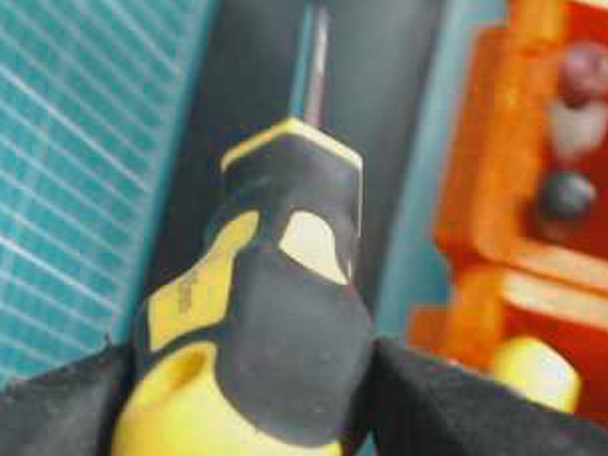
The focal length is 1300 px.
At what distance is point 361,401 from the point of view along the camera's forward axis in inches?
5.63

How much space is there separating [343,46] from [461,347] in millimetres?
284

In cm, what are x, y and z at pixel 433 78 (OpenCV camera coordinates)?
(7.7, -8.8, 78.7)

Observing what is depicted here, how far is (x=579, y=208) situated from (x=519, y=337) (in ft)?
0.201

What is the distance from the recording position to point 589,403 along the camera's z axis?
20.99 inches

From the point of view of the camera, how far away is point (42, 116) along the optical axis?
0.422m

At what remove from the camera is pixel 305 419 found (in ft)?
0.444

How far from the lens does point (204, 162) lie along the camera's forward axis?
0.532 meters

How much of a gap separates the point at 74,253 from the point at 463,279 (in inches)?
5.34

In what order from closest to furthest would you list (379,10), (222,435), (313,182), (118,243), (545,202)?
(222,435)
(313,182)
(545,202)
(118,243)
(379,10)

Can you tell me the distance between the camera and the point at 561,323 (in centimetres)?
41.8

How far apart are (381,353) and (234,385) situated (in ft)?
0.069

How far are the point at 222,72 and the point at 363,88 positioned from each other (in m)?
0.168

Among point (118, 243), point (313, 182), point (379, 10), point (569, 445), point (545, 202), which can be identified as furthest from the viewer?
point (379, 10)

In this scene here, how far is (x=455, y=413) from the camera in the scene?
0.396 ft

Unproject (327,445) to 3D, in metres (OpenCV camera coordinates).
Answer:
(0.003, 0.023, 0.136)

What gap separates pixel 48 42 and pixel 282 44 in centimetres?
18.2

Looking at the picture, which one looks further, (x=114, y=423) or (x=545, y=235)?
(x=545, y=235)

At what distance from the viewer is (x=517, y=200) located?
41.2 cm

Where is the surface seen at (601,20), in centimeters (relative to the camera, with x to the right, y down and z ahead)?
(9.7, -6.7, 43.8)

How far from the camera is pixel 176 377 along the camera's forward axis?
14.0 cm

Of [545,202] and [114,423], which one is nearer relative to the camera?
[114,423]

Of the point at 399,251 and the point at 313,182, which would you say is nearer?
the point at 313,182
